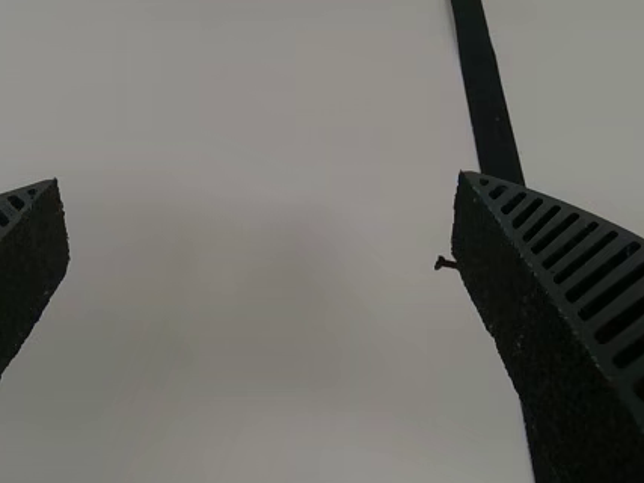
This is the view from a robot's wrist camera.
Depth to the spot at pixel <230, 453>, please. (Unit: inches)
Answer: Around 10.3in
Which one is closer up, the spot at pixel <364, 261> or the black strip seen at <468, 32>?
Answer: The spot at pixel <364, 261>
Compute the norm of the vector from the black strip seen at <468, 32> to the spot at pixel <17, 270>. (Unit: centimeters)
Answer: Around 38.5cm
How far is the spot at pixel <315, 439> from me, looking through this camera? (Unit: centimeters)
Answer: Around 26.5cm
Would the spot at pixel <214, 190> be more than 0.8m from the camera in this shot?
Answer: Nope
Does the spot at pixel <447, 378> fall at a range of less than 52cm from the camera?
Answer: Yep
